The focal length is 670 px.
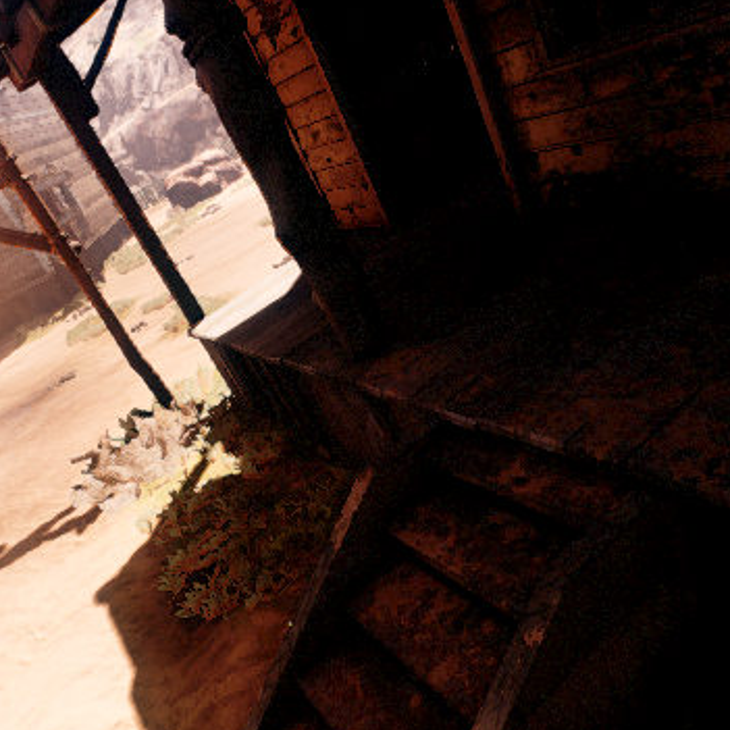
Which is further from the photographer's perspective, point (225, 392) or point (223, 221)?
point (223, 221)

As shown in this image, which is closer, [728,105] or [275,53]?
[728,105]

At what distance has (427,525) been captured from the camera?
300 centimetres

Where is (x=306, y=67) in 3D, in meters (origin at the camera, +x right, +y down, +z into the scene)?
(-0.53, -2.53, 5.98)

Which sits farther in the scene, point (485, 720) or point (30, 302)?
point (30, 302)

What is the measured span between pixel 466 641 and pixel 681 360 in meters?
1.38

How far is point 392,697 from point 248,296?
4550mm

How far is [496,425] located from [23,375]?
1290 cm

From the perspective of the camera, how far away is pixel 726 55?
339 cm

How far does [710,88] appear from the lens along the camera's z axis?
354 centimetres

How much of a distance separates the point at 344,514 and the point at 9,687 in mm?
3185

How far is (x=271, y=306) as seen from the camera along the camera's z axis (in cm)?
582

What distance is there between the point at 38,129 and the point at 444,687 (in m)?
23.7

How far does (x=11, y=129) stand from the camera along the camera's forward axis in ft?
64.4

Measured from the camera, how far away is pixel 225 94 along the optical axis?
3339mm

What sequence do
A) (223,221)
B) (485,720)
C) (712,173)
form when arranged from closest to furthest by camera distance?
(485,720)
(712,173)
(223,221)

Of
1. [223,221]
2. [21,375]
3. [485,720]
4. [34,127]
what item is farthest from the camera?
[34,127]

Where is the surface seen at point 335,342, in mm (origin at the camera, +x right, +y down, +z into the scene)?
(-209, -133, 4447)

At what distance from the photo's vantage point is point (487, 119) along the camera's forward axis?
180 inches

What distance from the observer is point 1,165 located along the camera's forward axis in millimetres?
6446

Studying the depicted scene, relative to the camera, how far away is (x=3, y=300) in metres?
18.2

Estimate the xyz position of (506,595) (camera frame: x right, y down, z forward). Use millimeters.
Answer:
(521, 871, 2465)

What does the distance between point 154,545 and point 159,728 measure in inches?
75.3
